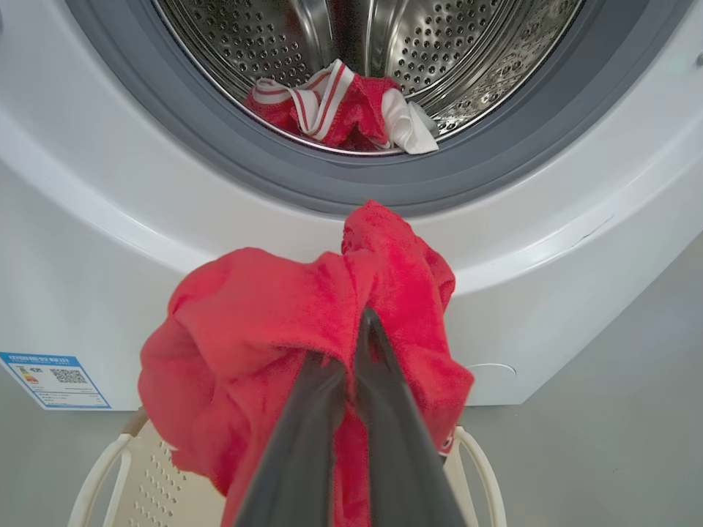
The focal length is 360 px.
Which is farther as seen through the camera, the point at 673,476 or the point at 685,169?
the point at 673,476

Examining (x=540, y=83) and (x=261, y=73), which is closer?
(x=540, y=83)

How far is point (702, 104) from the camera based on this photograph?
0.206m

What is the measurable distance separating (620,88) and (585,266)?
138mm

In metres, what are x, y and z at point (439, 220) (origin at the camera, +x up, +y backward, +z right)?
(0.031, -0.259, 0.063)

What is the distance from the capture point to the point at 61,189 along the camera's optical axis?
203 mm

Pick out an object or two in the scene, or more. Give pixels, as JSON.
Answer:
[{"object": "grey rubber ring", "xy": [258, 165]}]

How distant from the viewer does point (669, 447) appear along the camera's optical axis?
0.476 meters

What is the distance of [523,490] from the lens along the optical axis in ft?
1.330

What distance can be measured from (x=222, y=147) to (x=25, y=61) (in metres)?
0.097

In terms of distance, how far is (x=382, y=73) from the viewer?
492 millimetres

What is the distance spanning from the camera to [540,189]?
0.245 metres

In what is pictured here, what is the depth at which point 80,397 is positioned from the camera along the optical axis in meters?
0.357

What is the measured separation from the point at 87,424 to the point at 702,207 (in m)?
0.585

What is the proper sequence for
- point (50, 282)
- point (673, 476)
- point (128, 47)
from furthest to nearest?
point (673, 476) > point (50, 282) > point (128, 47)

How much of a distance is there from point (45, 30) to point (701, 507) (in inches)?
29.90

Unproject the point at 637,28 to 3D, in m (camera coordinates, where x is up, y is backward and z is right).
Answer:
(0.126, -0.177, 0.152)

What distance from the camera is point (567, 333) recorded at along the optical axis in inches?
14.02
